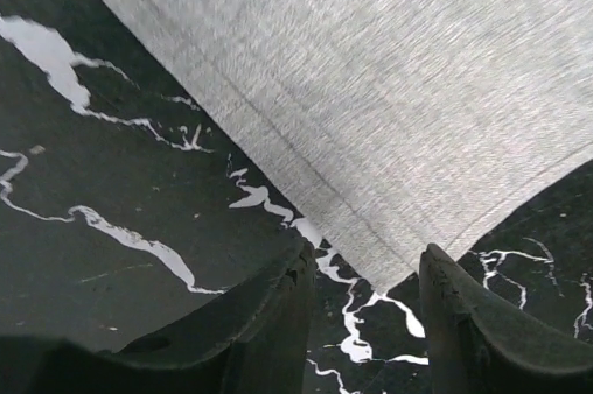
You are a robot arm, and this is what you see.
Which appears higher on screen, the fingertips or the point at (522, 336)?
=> the fingertips
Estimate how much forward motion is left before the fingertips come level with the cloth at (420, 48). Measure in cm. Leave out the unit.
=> 5.4
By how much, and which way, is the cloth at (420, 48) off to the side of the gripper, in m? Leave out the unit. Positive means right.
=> 0.018
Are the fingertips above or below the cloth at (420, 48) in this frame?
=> below
